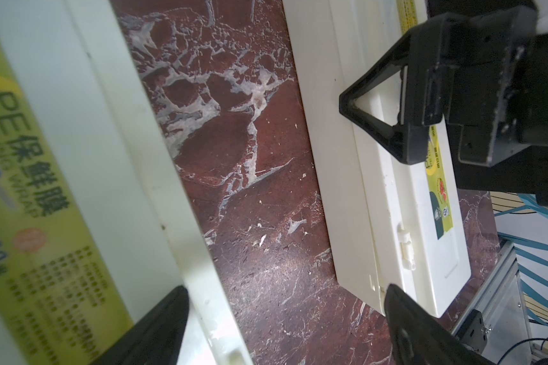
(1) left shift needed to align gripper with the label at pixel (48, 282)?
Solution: Yes
